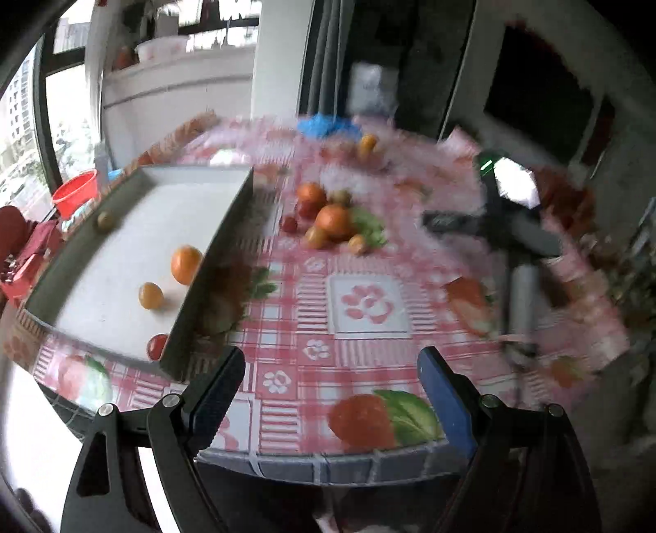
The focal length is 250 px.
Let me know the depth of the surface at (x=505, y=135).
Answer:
1764 mm
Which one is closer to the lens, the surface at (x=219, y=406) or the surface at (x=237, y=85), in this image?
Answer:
the surface at (x=219, y=406)
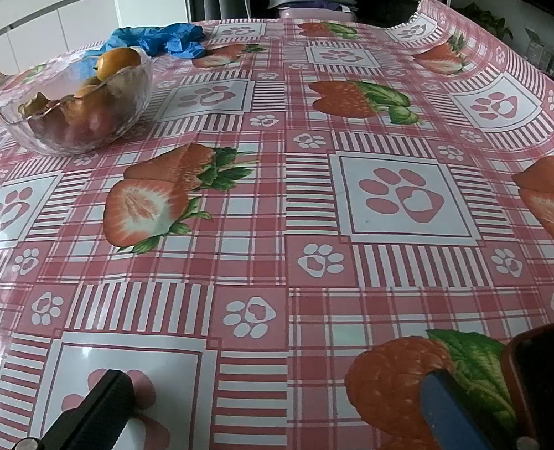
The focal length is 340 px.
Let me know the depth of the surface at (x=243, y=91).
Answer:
273 mm
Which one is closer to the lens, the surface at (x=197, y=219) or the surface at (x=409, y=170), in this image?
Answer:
the surface at (x=197, y=219)
